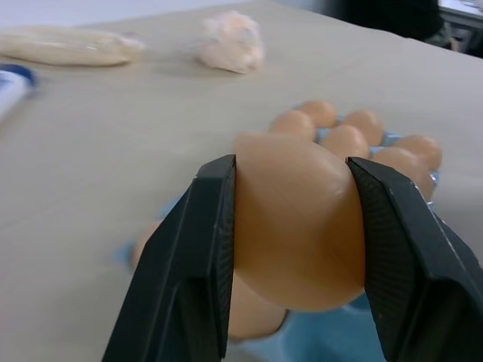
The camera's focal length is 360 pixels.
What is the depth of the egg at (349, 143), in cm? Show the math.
Real span ≈ 3.6 cm
Edges: (330, 131), (367, 156)
Apparent span = √((367 - 330)² + (156 - 131)²) = 45 px
Distance = focal length · real span / apparent span = 360 · 3.6 / 45 = 28.8 cm
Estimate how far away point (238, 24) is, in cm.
48.6
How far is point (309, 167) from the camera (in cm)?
9.1
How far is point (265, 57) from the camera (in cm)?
56.8
